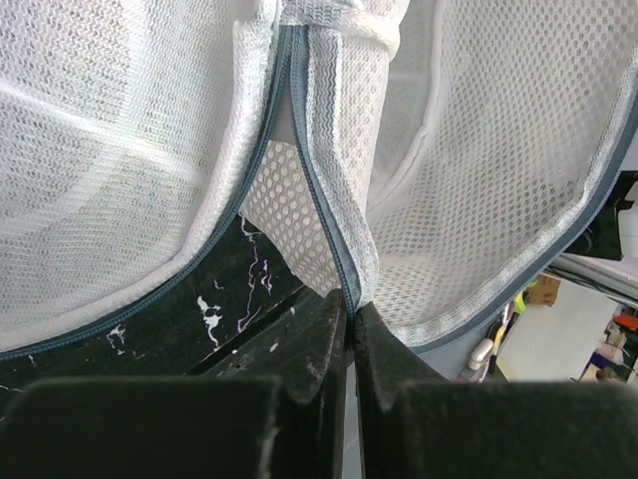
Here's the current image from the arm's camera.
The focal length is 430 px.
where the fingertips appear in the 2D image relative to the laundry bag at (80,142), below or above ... below
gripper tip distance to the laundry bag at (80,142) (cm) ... 9.5
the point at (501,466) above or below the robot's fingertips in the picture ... below
